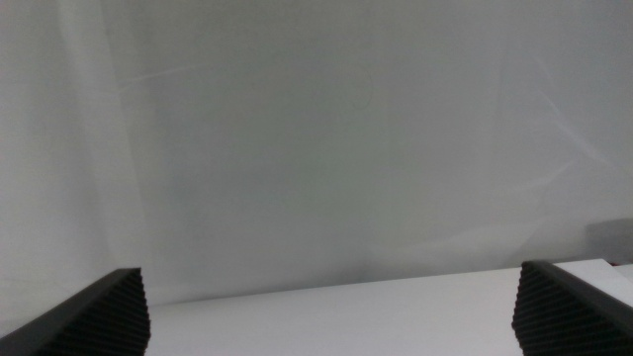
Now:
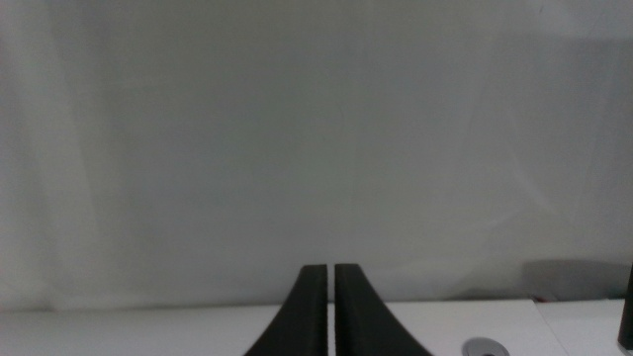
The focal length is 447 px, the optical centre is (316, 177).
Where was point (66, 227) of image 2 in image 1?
[114, 217]
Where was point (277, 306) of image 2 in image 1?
[328, 287]
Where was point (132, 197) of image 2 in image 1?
[173, 179]
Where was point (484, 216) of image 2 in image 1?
[531, 172]
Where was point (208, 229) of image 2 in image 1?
[248, 209]
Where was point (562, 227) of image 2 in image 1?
[620, 178]
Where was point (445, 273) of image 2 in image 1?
[501, 242]
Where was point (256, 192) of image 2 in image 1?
[292, 164]
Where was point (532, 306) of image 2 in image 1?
[603, 260]
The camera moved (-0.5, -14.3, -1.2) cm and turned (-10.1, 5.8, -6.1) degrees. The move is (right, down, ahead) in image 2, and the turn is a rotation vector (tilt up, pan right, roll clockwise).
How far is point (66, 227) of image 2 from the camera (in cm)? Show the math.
In image 1: (114, 217)
Lens distortion: small
With the camera's turn undone = (114, 217) rotated by (10.1, -5.8, 6.1) degrees = (57, 113)
Parallax in y = 113 - 227 = -114 px
Pixels from centre = 113 - 177 = -64 px
Depth = (focal length * move down - pixels from centre * move ahead) / parallax = (447 * (-14.3) - (-64) * (-1.2)) / (-114) = (-6392.1 - 76.8) / (-114) = -6468.9 / (-114) = 56.7 cm
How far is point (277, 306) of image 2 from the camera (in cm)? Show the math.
In image 1: (328, 287)
Lens distortion: small
With the camera's turn undone = (328, 287) rotated by (10.1, -5.8, 6.1) degrees = (276, 205)
Parallax in y = 205 - 306 = -101 px
Pixels from centre = 205 - 177 = 28 px
Depth = (focal length * move down - pixels from centre * move ahead) / parallax = (447 * (-14.3) - 28 * (-1.2)) / (-101) = (-6392.1 - (-33.6)) / (-101) = -6358.5 / (-101) = 63.0 cm
